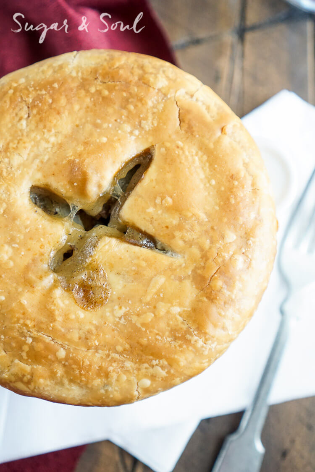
[request] I'm wondering how far the surface at (118, 35) is from the filling visible through slit at (93, 231). Use a full sentence.
[reply] Taking depth into account, the filling visible through slit at (93, 231) and the surface at (118, 35) are 4.3 inches apart.
[request] camera to the filling visible through slit at (93, 231) distance pls
Use a full sentence.
[reply] In camera coordinates, the filling visible through slit at (93, 231) has a depth of 8.4 inches.
[request] How much further from the camera does the surface at (304, 298) appear to be than the surface at (98, 333)? Use a full sentence.
[reply] The depth gap between the surface at (98, 333) and the farther surface at (304, 298) is 2.3 inches.
[request] depth of the surface at (92, 364)
Use a full sentence.
[reply] The range from the camera to the surface at (92, 364) is 8.1 inches.
[request] Can you measure the surface at (304, 298) to the surface at (92, 364)? Use a full sentence.
[reply] The actual distance between the surface at (304, 298) and the surface at (92, 364) is close to 4.1 inches.
[request] How far does the camera sit from the surface at (118, 35)? Use a full sentence.
[reply] The surface at (118, 35) has a depth from the camera of 10.9 inches.
